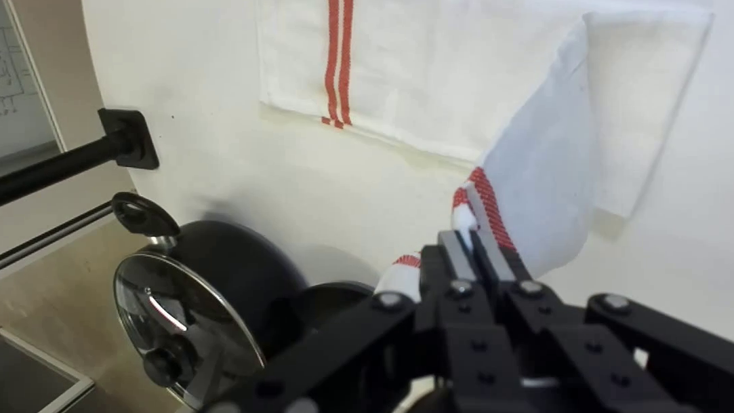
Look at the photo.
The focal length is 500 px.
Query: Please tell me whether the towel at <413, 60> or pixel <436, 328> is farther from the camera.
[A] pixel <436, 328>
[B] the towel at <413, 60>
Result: B
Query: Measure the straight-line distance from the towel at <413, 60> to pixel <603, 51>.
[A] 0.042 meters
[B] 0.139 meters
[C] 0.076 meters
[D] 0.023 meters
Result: B
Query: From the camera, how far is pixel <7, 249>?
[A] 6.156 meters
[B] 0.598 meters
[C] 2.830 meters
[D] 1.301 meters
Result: D
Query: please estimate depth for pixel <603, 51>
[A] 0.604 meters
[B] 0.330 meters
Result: B
